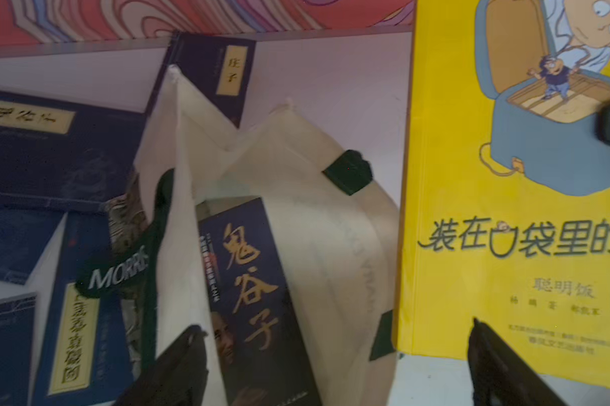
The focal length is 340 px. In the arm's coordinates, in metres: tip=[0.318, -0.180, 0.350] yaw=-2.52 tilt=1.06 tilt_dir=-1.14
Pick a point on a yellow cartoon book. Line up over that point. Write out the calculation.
Yellow cartoon book: pixel (575, 6)
Where the gripper would land: (234, 370)
Error right in the image ≈ 0.108 m
Error up in the image ≈ 0.135 m
Image right, in the arm's axes = (cos(yaw), sin(yaw)) = (cos(-2.52), sin(-2.52)) = (-0.813, -0.582)
Image up, in the arm's axes = (-sin(yaw), cos(yaw)) = (0.582, -0.813)
Move = error right × image right + error up × image up = 0.108 × (-0.813, -0.582) + 0.135 × (0.582, -0.813) = (-0.009, -0.173) m
Target = tip + move = (0.318, -0.180) + (-0.009, -0.173) = (0.309, -0.353) m
Length of the move = √((-0.009)² + (-0.173)²) = 0.173 m
Lined up before the move (within 0.02 m)? 0.173 ≥ 0.02, so no
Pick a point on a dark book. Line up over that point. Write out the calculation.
Dark book: pixel (264, 361)
Where the gripper would land: (234, 370)
Error right in the image ≈ 0.027 m
Error up in the image ≈ 0.007 m
Image right, in the arm's axes = (cos(yaw), sin(yaw)) = (cos(-2.52), sin(-2.52)) = (-0.813, -0.582)
Image up, in the arm's axes = (-sin(yaw), cos(yaw)) = (0.582, -0.813)
Move = error right × image right + error up × image up = 0.027 × (-0.813, -0.582) + 0.007 × (0.582, -0.813) = (-0.018, -0.021) m
Target = tip + move = (0.318, -0.180) + (-0.018, -0.021) = (0.300, -0.201) m
Length of the move = √((-0.018)² + (-0.021)²) = 0.028 m
Lined up before the move (within 0.02 m)? 0.028 ≥ 0.02, so no
